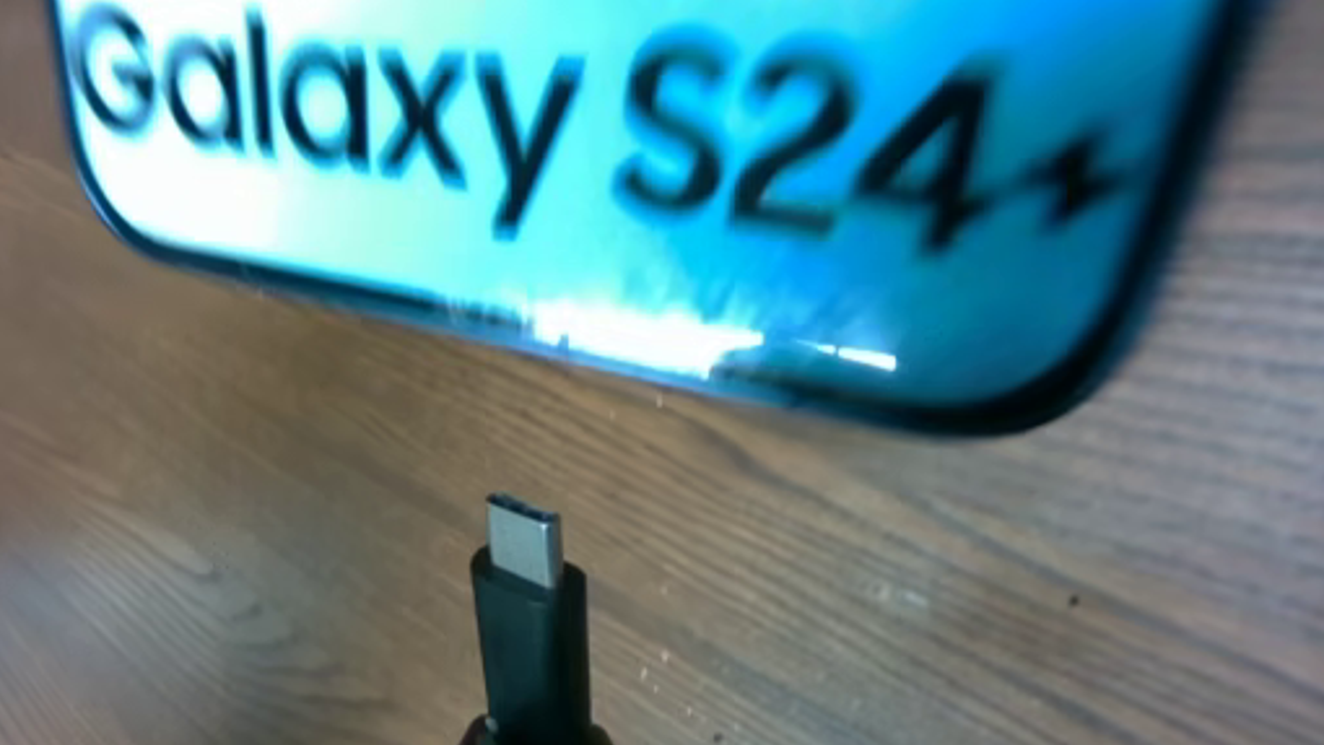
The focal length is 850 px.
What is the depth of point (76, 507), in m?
0.513
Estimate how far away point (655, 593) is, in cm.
29.5
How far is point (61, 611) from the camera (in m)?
0.518
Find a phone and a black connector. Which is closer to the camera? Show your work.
Phone: at (813, 201), depth: about 4.2 cm
Black connector: at (530, 587), depth: about 8.5 cm
Comparison: 4.2 < 8.5
Closer to the camera: phone
